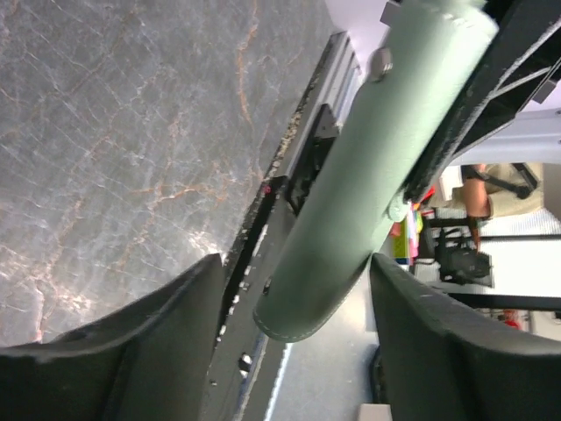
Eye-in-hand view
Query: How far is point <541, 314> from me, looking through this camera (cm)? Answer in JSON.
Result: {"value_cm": 327.3}
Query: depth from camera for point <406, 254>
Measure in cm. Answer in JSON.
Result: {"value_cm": 86.1}
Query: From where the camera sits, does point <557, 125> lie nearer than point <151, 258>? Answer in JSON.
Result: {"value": false}
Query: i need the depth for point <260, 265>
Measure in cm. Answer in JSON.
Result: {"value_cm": 42.0}
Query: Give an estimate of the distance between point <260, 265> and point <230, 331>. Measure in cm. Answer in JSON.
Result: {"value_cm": 8.0}
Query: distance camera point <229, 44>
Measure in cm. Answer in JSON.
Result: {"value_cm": 39.8}
